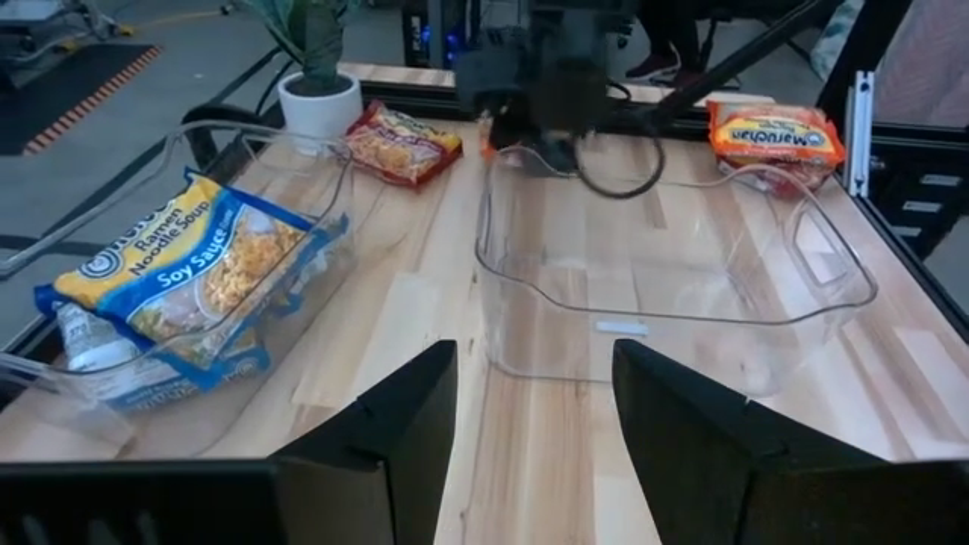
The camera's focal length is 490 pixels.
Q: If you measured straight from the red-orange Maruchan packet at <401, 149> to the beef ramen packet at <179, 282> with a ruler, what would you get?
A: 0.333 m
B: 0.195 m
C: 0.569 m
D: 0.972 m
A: A
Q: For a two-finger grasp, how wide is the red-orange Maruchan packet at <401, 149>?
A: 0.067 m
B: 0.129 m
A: B
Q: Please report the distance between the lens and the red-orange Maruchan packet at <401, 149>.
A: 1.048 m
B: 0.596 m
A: B
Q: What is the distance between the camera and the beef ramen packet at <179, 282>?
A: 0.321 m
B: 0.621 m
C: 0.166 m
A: A
